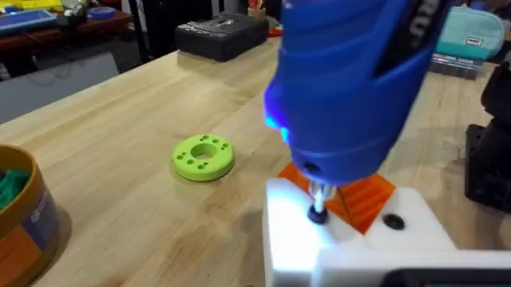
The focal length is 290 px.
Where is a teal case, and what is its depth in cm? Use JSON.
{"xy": [471, 40], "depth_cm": 67.1}
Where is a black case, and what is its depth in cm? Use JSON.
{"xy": [217, 39], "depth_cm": 70.8}
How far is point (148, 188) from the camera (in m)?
0.390
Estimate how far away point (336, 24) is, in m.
0.094
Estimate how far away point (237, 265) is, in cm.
30.6
